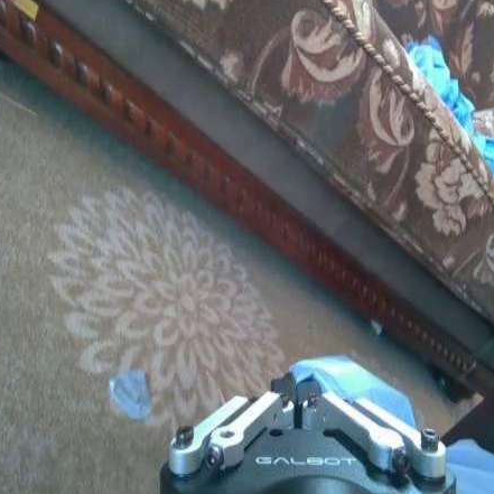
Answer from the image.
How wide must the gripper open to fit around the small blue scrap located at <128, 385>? 4.8 centimeters, roughly.
